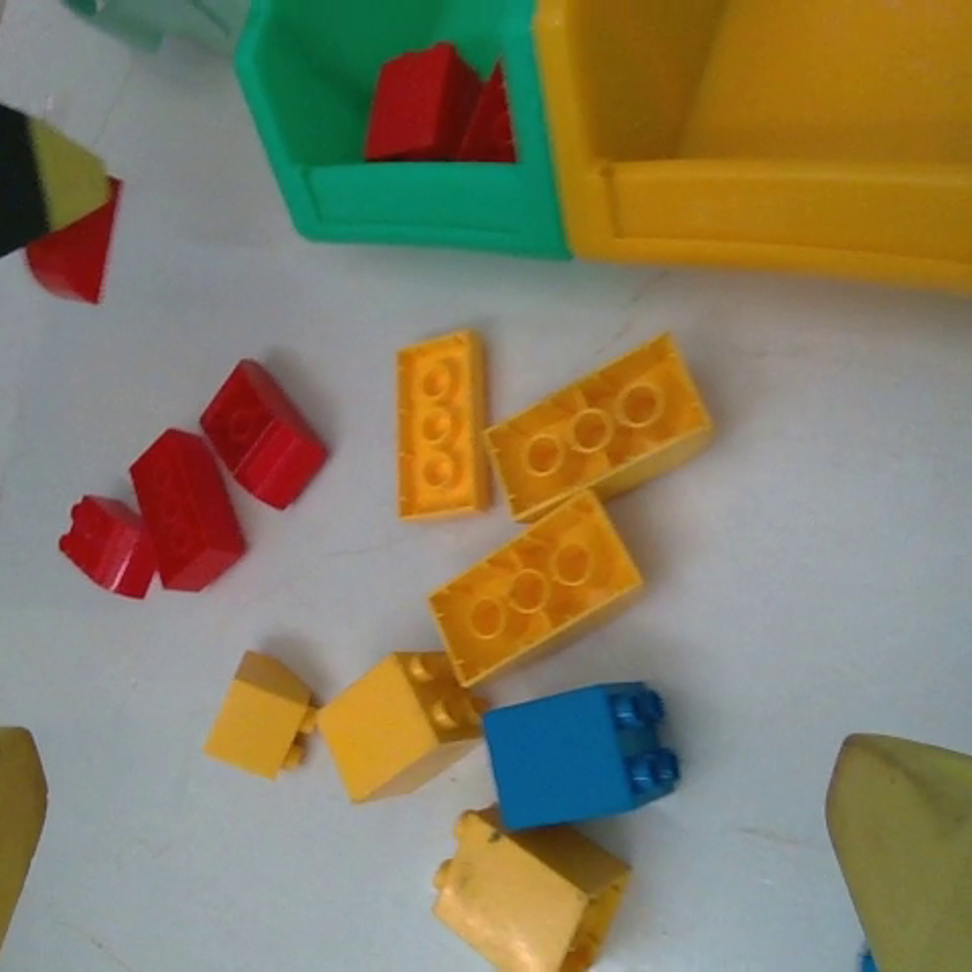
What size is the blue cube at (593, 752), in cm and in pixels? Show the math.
Actual size ≈ 4.6 cm
Opposite edges: (492, 773), (657, 739)
Size in pixels = sqrt((657 - 492)^2 + (773 - 739)^2) = 168 px
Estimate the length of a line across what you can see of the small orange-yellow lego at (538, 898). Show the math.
Actual size ≈ 5.0 cm
Opposite edges: (445, 862), (609, 927)
Size in pixels = sqrt((609 - 445)^2 + (927 - 862)^2) = 176 px
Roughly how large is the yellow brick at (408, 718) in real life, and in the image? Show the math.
Actual size ≈ 4.5 cm
Opposite edges: (341, 772), (455, 682)
Size in pixels = sqrt((455 - 341)^2 + (772 - 682)^2) = 145 px
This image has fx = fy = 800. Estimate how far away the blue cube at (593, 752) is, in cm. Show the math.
Distance from the camera = focal length * actual size / size in pixels = 800 * 4.6 / 168 = 21.9 cm
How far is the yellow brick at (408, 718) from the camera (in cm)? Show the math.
Distance from the camera = focal length * actual size / size in pixels = 800 * 4.5 / 145 = 24.8 cm
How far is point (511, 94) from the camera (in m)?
0.21
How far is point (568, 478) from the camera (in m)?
0.23
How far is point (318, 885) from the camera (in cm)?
28.3
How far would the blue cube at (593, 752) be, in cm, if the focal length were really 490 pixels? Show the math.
Distance from the camera = focal length * actual size / size in pixels = 490 * 4.6 / 168 = 13.4 cm
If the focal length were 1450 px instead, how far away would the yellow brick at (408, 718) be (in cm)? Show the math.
Distance from the camera = focal length * actual size / size in pixels = 1450 * 4.5 / 145 = 45.0 cm
